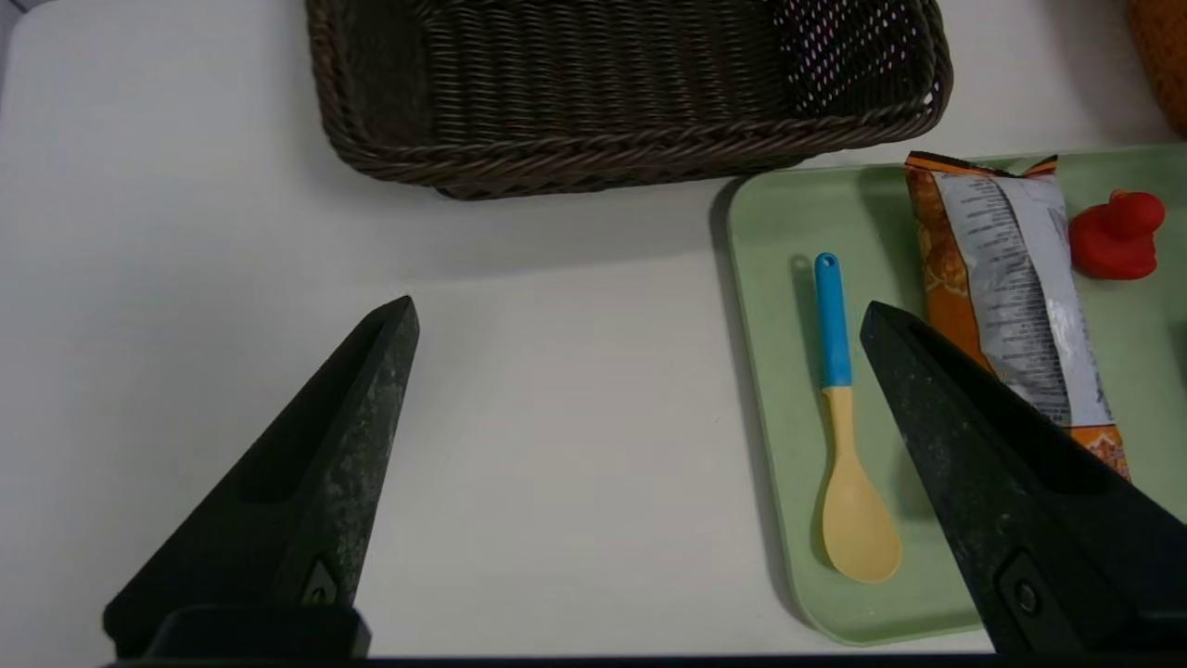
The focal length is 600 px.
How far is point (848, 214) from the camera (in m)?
0.378
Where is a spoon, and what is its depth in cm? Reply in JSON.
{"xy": [863, 545], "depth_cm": 31.5}
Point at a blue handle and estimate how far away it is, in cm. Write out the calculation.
Position in the image: (830, 298)
Edges: (828, 253), (837, 386)
Apparent span = sqrt((837 - 828)^2 + (386 - 253)^2) = 133 px
True span: about 7.8 cm
Depth = focal length * true span / apparent span = 600 * 7.8 / 133 = 35.2 cm
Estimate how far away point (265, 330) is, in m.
0.339
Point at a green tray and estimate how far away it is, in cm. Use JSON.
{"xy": [805, 214], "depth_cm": 37.6}
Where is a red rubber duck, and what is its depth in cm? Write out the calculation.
Position in the image: (1115, 228)
Edges: (1111, 279), (1120, 190)
Apparent span = sqrt((1120 - 1111)^2 + (279 - 190)^2) = 89 px
True span: about 5.3 cm
Depth = focal length * true span / apparent span = 600 * 5.3 / 89 = 35.7 cm
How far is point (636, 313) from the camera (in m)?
0.354
